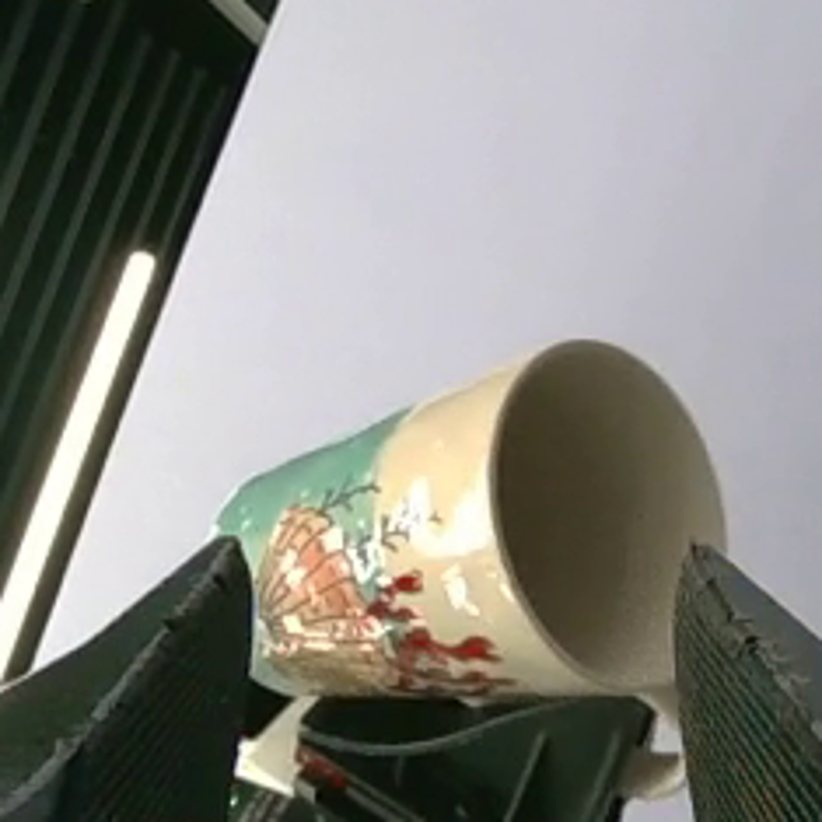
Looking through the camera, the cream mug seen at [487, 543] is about 0.322m away.
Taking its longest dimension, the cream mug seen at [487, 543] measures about 0.151m.
